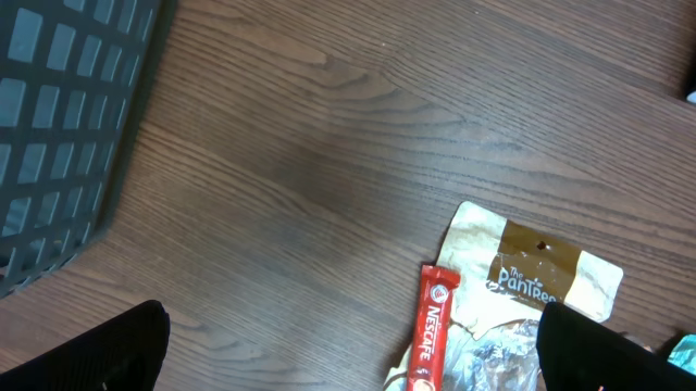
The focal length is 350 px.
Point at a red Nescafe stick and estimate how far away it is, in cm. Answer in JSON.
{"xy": [440, 278], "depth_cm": 30.8}
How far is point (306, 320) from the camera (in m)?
0.34
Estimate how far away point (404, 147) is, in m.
0.31
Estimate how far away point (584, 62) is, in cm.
29.4
